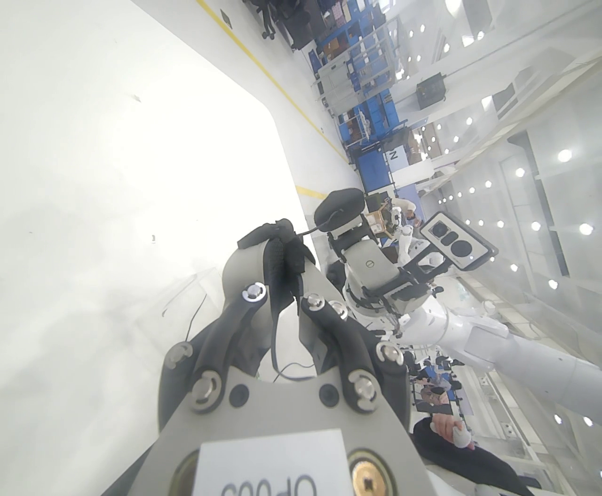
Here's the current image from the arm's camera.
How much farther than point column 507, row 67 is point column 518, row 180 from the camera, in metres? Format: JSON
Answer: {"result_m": 0.76}
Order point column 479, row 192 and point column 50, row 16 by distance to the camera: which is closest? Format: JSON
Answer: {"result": "point column 50, row 16"}
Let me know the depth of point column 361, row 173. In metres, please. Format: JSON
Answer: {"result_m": 5.93}
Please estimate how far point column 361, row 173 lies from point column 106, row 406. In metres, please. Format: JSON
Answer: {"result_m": 6.54}
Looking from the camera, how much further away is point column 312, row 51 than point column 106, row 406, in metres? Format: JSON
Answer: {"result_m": 4.22}
